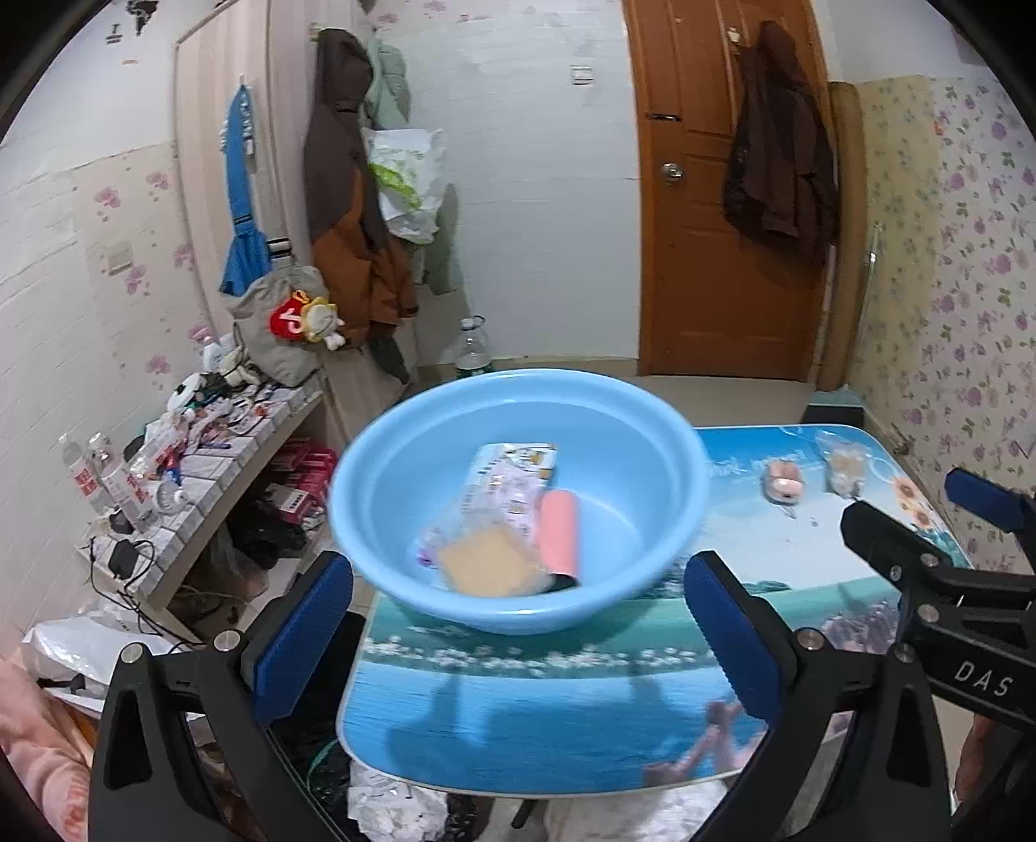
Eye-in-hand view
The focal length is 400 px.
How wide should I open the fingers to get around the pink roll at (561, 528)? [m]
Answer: 0.034 metres
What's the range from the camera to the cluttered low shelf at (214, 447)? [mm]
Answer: 744 millimetres
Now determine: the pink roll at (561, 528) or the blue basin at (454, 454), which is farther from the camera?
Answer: the blue basin
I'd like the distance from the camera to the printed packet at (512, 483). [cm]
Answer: 33.0 centimetres
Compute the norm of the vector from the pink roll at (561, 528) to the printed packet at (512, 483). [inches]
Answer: 2.4 inches
